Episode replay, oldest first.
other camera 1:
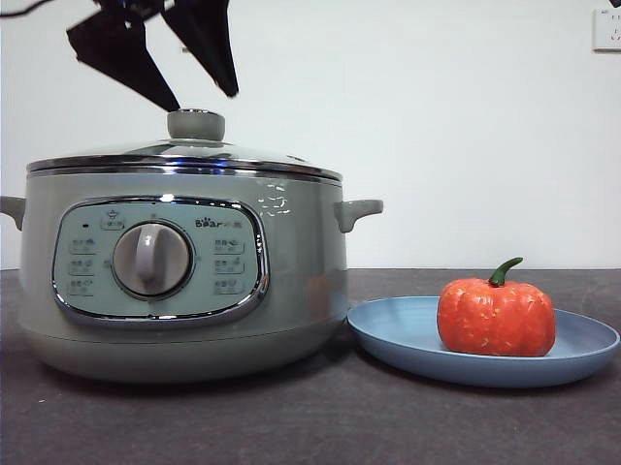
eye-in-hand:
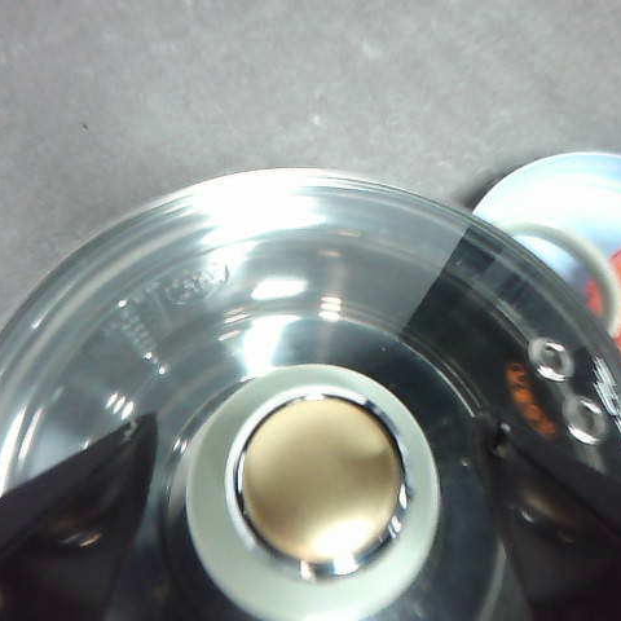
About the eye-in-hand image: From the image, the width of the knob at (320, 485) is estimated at 38 mm.
